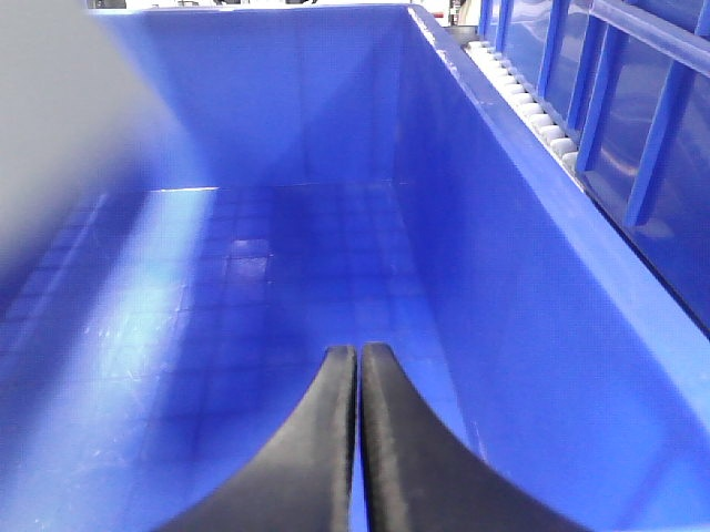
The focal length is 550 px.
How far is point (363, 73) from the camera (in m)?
0.494
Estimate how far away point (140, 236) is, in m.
0.481
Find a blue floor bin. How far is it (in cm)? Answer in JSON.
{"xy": [331, 185], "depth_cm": 55.2}
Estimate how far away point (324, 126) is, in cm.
52.1
